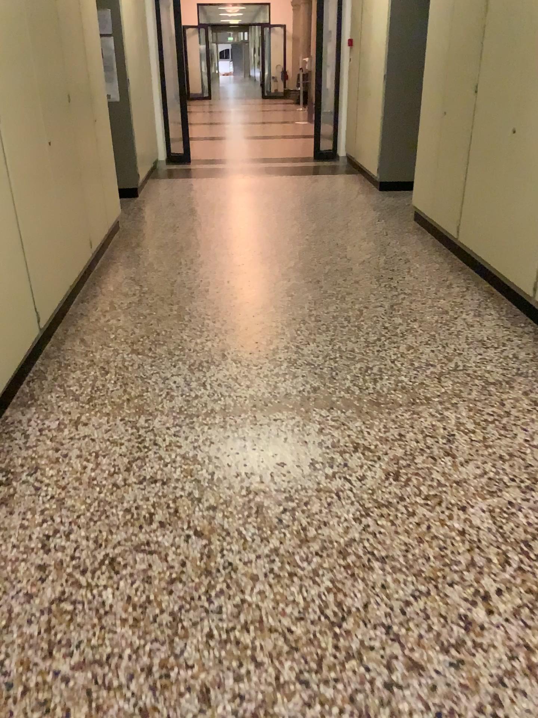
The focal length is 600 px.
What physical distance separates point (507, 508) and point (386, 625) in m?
0.65

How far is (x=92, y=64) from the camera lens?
4168mm

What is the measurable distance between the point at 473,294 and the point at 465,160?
1024 millimetres

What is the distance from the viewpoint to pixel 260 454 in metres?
2.29

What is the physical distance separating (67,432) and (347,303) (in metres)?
1.89

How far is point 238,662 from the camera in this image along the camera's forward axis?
1498mm

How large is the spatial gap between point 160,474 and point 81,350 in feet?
3.89

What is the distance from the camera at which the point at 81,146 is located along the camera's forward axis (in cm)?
377

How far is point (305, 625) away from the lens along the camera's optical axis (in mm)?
1598

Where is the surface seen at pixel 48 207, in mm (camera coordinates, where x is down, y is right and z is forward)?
(-737, -1132, 3068)

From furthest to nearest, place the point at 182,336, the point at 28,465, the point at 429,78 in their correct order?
the point at 429,78 > the point at 182,336 > the point at 28,465

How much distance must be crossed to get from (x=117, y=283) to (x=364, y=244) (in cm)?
194

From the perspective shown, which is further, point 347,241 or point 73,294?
point 347,241

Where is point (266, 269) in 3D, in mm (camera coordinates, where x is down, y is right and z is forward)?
(-578, -11, 4215)

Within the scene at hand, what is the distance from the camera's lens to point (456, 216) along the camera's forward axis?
4281 mm

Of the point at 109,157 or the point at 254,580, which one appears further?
the point at 109,157

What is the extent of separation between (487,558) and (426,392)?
982 millimetres

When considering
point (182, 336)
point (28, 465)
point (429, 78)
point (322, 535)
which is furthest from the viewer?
point (429, 78)

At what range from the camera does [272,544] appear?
6.11 feet

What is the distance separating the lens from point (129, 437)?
2391 mm

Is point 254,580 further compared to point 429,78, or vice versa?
point 429,78

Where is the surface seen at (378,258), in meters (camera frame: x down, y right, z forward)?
(-0.69, 0.82, 4.41)

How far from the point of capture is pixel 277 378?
111 inches
